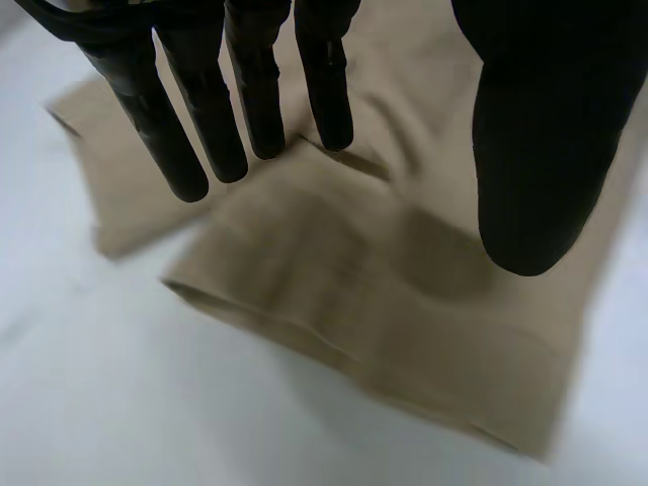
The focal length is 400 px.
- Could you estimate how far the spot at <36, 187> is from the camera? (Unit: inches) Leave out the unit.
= 13.5
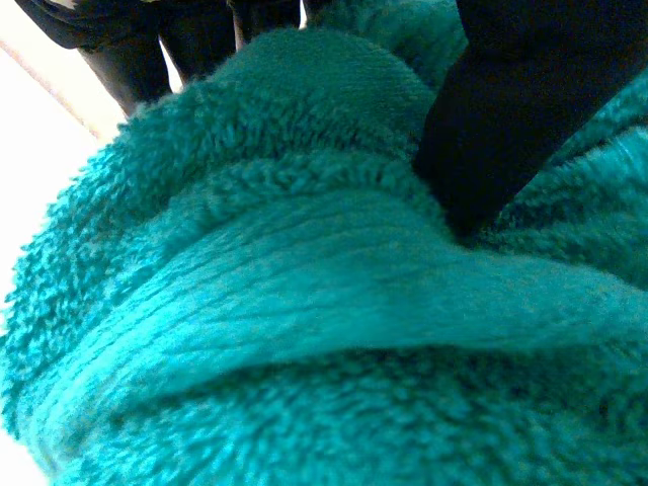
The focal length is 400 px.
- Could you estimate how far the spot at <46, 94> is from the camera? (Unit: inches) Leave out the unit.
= 18.5
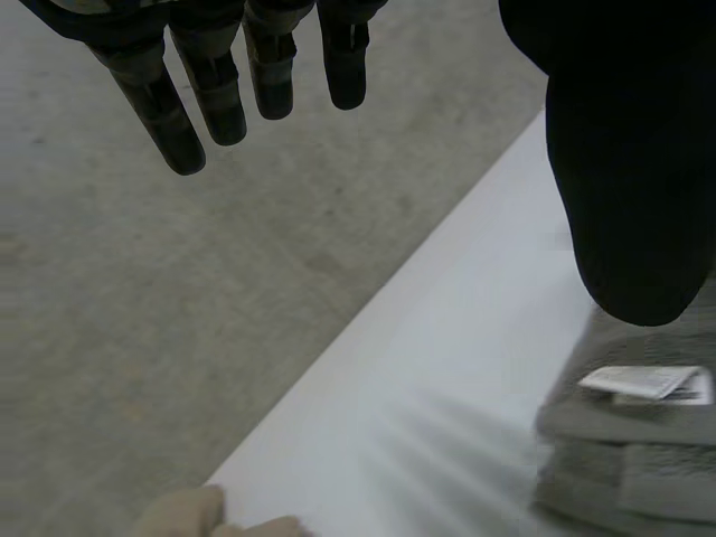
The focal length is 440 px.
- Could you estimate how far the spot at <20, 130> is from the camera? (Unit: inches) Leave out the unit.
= 22.4
